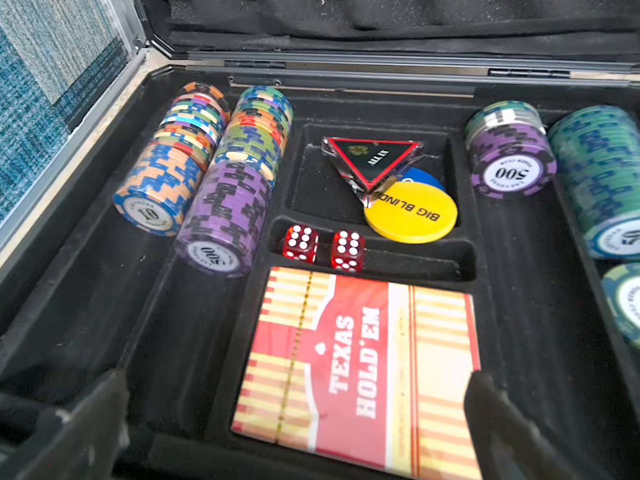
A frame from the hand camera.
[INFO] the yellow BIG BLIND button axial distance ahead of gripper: 3.7 in
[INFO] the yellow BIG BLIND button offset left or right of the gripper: right: 2.3 in
